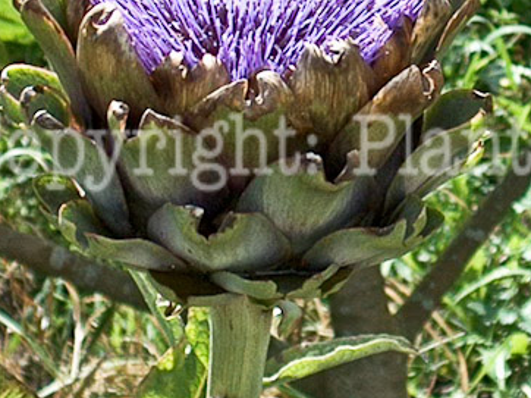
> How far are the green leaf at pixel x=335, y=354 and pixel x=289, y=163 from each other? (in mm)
It's about 65mm.
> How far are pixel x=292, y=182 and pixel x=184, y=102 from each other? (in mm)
It's about 32mm.
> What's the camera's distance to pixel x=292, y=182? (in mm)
Maybe 550mm.
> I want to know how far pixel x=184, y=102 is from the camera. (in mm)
554mm, roughly.
